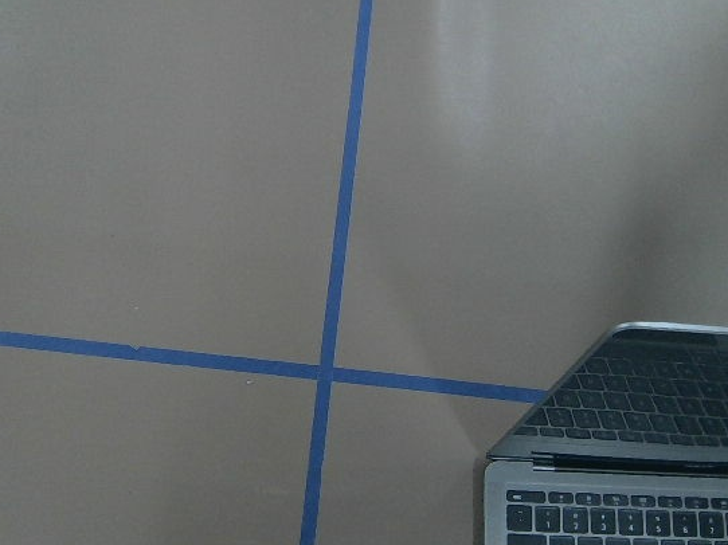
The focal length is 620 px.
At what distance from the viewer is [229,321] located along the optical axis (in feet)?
1.44

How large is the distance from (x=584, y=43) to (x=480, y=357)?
0.27 metres

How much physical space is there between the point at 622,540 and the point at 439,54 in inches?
14.91

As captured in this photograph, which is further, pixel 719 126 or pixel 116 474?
pixel 719 126

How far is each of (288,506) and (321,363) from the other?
9.8 cm

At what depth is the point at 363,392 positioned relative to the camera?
0.44 metres

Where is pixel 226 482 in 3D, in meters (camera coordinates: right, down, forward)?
(-0.093, 0.142, 0.418)

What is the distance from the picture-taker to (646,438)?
1.307 ft

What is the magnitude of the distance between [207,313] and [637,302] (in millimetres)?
315

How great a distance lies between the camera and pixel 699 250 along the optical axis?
0.48 m

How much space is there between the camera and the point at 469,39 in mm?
502

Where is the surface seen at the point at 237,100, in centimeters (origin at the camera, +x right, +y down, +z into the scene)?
(-9.7, -13.2, 47.5)

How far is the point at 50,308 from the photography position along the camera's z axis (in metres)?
0.43

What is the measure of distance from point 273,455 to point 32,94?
0.32 m

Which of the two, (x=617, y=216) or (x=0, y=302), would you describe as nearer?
(x=0, y=302)

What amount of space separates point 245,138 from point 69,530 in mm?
298

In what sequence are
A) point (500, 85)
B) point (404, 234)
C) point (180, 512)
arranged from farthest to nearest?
1. point (500, 85)
2. point (404, 234)
3. point (180, 512)

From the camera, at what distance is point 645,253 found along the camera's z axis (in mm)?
477

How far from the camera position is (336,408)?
43.4 cm

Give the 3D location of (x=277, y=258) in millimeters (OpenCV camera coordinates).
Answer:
(-63, -10, 452)

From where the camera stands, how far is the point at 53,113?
46.0 cm

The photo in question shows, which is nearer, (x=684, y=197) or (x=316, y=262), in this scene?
(x=316, y=262)

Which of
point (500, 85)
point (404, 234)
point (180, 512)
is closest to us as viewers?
point (180, 512)
